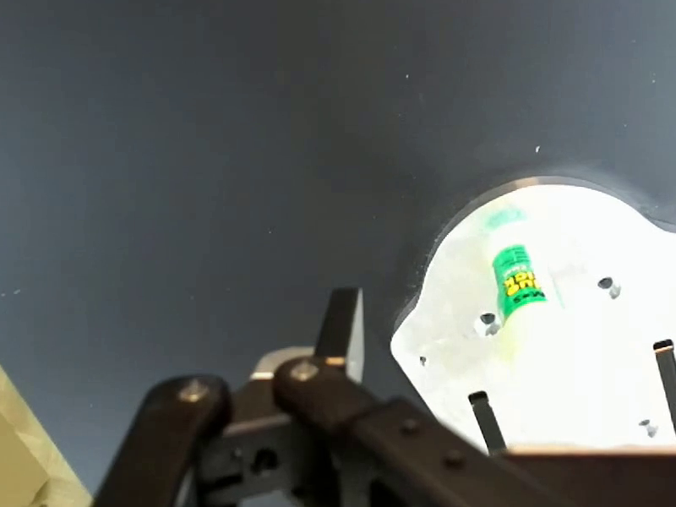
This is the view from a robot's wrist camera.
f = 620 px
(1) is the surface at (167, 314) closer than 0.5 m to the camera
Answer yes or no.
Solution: Yes.
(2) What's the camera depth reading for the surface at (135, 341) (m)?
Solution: 0.413 m.
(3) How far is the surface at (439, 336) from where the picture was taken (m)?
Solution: 0.357 m.
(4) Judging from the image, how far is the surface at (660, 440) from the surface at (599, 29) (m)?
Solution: 0.247 m.
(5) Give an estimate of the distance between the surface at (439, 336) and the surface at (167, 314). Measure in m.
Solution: 0.170 m.
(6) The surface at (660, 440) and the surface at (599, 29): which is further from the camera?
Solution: The surface at (660, 440).
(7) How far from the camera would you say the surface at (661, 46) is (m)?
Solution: 0.297 m.
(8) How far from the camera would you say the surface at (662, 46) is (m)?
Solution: 0.297 m.
